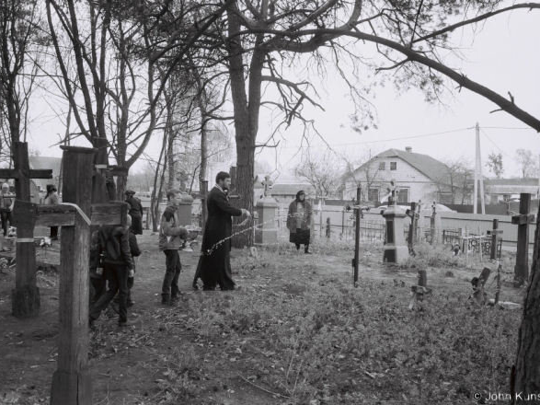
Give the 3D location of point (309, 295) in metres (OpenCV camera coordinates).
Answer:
(0.61, 1.41, 7.23)

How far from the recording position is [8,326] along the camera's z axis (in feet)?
19.7

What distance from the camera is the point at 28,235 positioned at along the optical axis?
5356 mm

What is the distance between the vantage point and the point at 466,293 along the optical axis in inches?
308

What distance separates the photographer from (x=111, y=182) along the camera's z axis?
23.1 feet

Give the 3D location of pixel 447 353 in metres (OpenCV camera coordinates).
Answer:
(1.84, 1.56, 4.86)

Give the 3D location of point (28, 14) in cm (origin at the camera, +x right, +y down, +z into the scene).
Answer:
(-437, -342, 869)

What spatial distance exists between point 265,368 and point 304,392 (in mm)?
668

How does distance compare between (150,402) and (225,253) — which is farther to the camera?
(225,253)

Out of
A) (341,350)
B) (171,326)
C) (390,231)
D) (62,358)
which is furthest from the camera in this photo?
(390,231)

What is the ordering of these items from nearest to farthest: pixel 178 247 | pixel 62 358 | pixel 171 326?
pixel 62 358 → pixel 171 326 → pixel 178 247

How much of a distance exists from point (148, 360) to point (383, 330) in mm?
2637

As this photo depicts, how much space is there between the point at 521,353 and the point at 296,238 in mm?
9909

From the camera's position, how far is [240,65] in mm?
12019

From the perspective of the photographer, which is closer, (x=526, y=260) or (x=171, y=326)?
(x=171, y=326)

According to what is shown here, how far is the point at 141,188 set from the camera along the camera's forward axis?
214 ft

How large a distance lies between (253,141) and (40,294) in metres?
7.25

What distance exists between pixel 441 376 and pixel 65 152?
388cm

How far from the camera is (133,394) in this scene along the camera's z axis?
4.06 m

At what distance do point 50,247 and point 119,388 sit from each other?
9567 millimetres

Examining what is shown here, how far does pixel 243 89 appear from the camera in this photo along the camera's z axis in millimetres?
12972

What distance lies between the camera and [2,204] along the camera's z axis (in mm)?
16230

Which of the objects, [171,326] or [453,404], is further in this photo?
[171,326]
